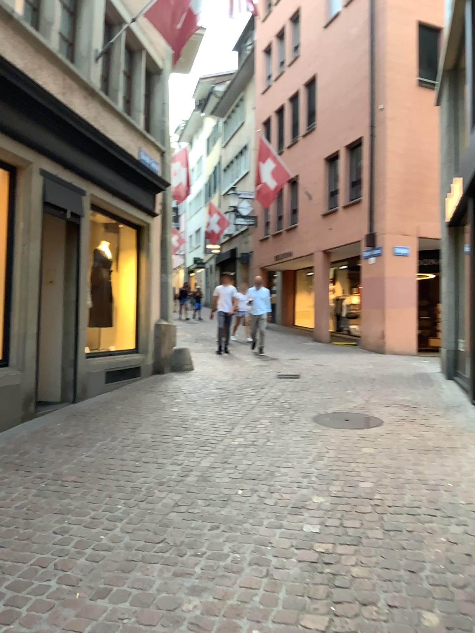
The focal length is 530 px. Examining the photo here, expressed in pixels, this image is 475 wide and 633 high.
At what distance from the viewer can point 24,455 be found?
4172 millimetres

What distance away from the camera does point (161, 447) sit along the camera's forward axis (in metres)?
4.47

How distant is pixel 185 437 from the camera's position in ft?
15.7

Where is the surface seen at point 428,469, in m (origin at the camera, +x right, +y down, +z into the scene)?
(1.37, 1.15, 3.79)

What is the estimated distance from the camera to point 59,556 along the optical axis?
262cm

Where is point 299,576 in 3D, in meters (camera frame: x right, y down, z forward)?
(0.29, 1.22, 2.42)

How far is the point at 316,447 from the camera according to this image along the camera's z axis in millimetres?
4414

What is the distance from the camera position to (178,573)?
2.46 metres

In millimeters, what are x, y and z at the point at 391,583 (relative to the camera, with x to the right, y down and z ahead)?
(687, 1220, 2350)

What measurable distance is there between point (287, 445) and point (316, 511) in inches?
54.3

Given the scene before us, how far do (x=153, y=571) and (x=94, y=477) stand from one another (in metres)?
1.39

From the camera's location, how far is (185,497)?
339 centimetres

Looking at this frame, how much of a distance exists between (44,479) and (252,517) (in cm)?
153

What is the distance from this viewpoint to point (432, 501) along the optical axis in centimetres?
322

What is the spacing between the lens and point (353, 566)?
250 cm
